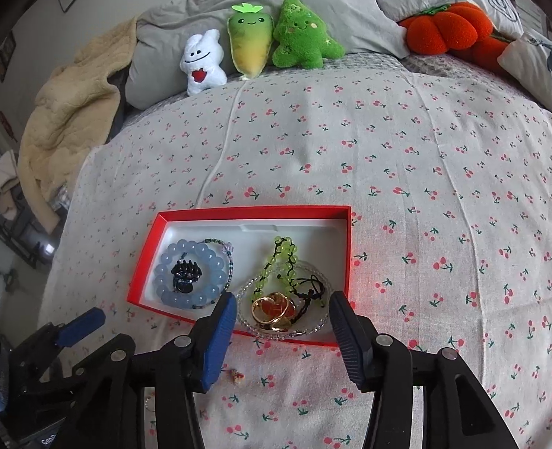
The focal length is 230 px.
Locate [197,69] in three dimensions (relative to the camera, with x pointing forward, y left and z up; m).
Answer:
(0.453, 0.195, 0.387)

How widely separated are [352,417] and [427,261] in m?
0.14

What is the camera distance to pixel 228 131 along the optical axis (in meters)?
0.33

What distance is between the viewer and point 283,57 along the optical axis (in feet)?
1.39

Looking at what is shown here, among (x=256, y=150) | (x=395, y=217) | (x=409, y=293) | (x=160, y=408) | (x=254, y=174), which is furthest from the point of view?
(x=256, y=150)

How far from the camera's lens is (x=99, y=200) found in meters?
0.41

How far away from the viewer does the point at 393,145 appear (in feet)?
0.80

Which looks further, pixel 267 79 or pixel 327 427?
pixel 267 79

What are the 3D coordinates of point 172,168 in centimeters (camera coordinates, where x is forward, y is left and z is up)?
(34.3, 17.0, 9.4)

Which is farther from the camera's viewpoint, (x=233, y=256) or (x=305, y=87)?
(x=305, y=87)

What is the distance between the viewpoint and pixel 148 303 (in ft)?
0.55

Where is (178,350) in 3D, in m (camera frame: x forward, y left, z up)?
(0.067, 0.035, -0.044)

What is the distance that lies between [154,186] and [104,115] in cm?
58.7

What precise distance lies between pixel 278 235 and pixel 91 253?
0.34 m

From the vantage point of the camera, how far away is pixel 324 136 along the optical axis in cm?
26.6

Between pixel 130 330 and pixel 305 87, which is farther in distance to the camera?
pixel 305 87

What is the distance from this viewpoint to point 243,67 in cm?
44.7

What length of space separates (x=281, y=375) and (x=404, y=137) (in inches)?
11.57

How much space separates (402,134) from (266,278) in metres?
0.25

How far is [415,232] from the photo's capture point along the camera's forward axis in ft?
0.58

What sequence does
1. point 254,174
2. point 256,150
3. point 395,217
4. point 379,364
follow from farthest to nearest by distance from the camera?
point 256,150 > point 254,174 > point 395,217 > point 379,364

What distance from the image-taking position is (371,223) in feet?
0.64

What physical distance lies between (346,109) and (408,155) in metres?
0.10
